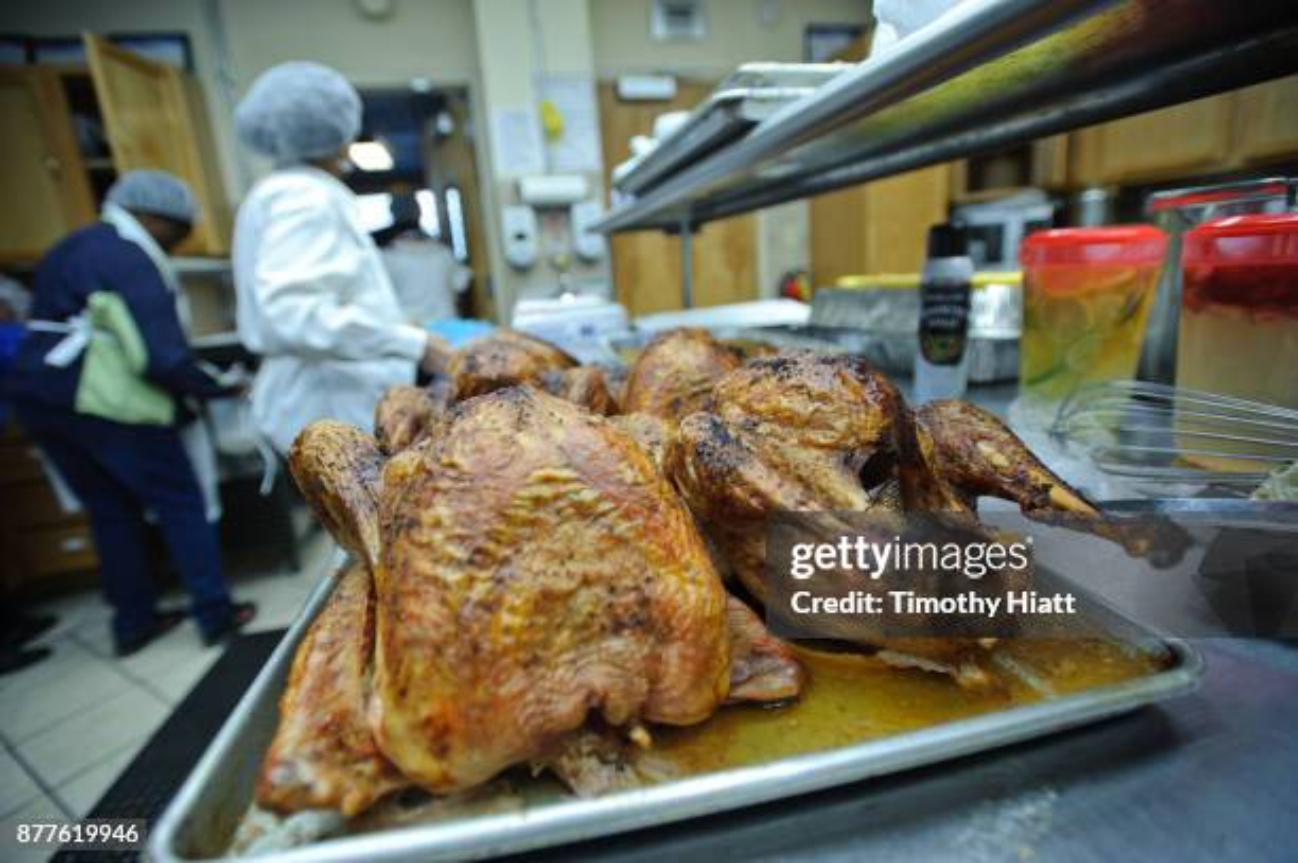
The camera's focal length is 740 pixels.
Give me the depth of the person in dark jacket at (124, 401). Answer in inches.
89.3 inches
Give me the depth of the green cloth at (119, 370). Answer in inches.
89.0 inches
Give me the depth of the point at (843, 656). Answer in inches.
30.5 inches
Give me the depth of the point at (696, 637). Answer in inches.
27.4 inches
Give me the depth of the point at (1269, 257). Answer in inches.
35.6 inches
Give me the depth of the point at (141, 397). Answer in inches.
90.5 inches
